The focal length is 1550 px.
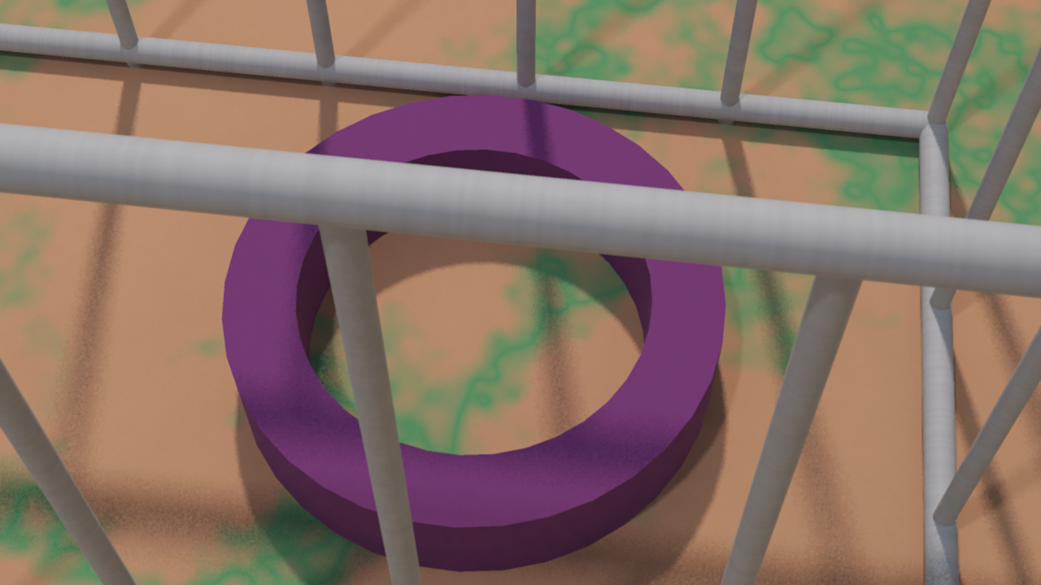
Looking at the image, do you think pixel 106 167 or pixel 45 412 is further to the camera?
pixel 45 412

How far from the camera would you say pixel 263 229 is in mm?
340

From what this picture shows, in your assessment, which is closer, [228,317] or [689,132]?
[228,317]

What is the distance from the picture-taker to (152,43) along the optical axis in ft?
1.273

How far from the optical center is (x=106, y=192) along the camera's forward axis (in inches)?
5.94

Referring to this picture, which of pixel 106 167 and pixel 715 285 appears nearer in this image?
pixel 106 167

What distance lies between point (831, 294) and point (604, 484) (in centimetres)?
16.1

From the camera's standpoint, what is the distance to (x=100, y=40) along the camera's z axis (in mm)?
389

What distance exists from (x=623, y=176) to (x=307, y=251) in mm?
72

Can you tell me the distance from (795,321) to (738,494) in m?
0.046

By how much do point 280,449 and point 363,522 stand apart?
0.022 metres

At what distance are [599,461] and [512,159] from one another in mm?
78

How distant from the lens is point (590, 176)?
34.7 cm

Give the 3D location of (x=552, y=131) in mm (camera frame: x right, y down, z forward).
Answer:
(7, -37, 354)

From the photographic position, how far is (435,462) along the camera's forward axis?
0.311 metres

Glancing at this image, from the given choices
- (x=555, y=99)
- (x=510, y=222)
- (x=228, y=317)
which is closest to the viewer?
(x=510, y=222)

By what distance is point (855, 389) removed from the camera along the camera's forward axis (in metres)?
0.346

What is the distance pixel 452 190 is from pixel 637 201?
1.8 centimetres

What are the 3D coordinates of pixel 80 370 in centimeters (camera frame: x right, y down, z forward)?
(-9.9, 1.8, 34.9)

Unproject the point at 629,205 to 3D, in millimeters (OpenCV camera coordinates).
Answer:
(10, -8, 147)

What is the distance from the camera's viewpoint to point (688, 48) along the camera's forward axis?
0.397m

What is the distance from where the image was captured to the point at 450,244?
36.6 centimetres

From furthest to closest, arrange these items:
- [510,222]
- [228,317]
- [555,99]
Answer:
[555,99] > [228,317] > [510,222]
